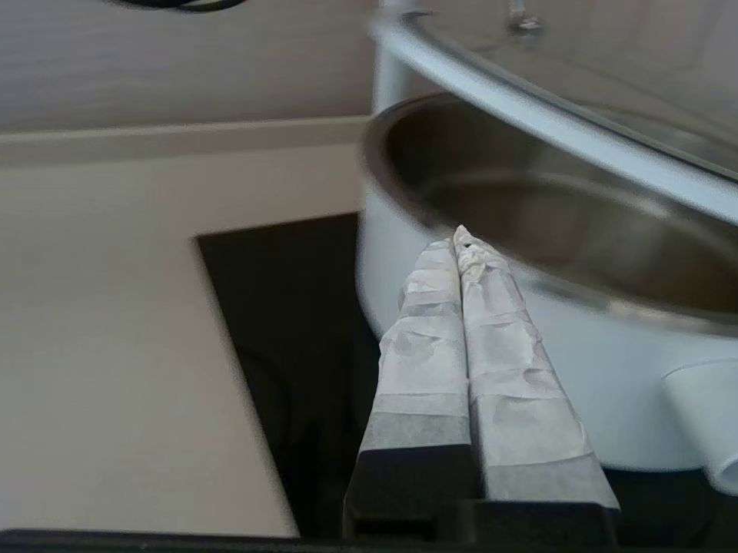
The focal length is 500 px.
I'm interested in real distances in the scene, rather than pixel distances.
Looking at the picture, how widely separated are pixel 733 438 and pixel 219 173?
48.1cm

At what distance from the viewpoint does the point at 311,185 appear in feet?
1.681

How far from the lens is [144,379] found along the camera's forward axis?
0.299 meters

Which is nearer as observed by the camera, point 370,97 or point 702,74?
point 702,74

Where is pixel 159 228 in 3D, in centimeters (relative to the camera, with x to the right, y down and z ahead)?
(-17.1, -4.0, 42.8)

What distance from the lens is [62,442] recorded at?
0.264m

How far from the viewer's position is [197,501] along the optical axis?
0.241 metres

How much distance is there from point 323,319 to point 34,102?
1.351 feet

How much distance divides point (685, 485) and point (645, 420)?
68 millimetres

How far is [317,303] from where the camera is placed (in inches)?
14.13

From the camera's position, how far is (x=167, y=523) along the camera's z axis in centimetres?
23.3

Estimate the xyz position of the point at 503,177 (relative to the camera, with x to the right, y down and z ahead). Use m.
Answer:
(0.129, -0.095, 0.465)

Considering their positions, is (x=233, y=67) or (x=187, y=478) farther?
(x=233, y=67)

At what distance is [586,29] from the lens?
0.559 m

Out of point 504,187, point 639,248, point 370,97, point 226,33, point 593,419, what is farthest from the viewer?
point 370,97

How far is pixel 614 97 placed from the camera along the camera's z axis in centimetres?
53.8

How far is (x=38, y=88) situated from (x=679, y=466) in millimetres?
636
